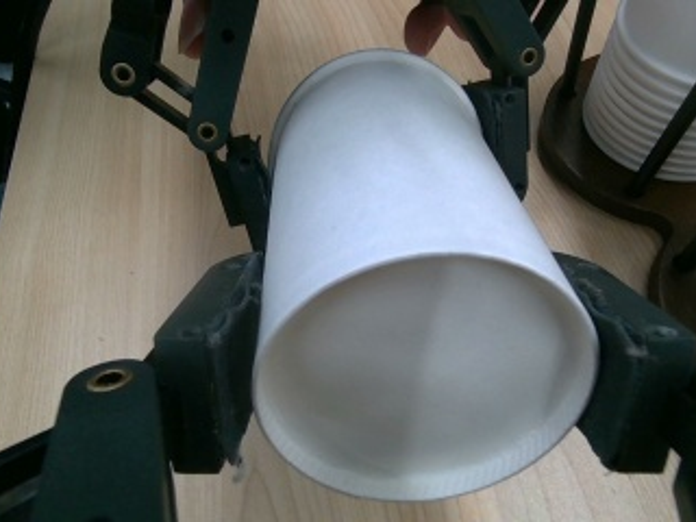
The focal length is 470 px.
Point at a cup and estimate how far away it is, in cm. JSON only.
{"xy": [425, 364], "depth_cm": 7.3}
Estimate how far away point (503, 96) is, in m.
0.13
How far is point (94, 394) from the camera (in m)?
0.06
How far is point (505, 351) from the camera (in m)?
0.07
